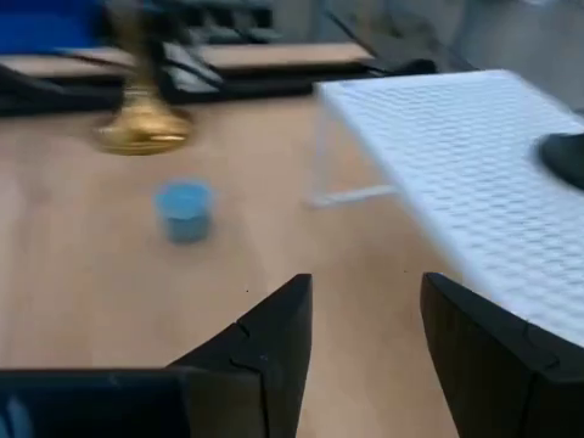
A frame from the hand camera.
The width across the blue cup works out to 1.8 in.
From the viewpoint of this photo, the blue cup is 14.1 in away.
